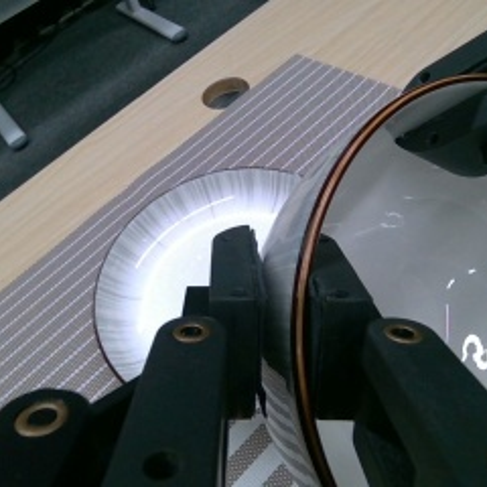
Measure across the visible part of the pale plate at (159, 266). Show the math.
Real size: about 16.3 cm
Edge pixels: (98, 335), (259, 168)
Size in pixels = sqrt((259 - 98)^2 + (335 - 168)^2) = 232 px
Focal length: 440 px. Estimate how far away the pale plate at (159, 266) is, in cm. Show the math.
Distance = focal length * real size / size in pixels = 440 * 16.3 / 232 = 30.9 cm
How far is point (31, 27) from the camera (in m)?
2.072
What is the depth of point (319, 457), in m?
0.068
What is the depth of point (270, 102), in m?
0.420
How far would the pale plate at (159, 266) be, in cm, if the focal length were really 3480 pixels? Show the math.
Distance = focal length * real size / size in pixels = 3480 * 16.3 / 232 = 244.5 cm
